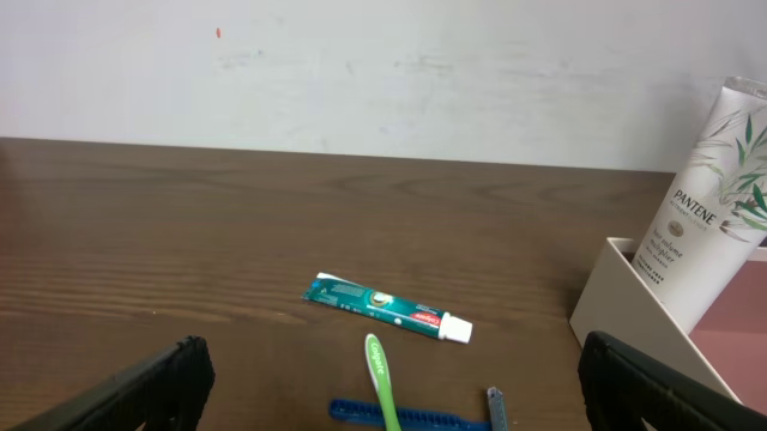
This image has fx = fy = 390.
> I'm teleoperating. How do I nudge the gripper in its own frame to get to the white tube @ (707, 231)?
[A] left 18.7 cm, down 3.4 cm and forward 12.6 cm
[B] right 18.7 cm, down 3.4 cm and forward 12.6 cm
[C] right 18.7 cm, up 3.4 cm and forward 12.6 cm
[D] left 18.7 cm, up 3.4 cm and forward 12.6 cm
B
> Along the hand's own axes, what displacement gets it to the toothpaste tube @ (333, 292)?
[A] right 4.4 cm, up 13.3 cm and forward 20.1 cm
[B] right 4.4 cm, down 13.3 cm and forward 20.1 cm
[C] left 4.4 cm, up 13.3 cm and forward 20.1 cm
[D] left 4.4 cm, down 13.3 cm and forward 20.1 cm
D
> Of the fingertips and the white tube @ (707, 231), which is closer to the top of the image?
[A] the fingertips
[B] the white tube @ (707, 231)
B
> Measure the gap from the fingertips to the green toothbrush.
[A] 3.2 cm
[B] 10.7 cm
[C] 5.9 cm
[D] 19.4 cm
D
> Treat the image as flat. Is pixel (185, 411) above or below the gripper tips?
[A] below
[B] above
A
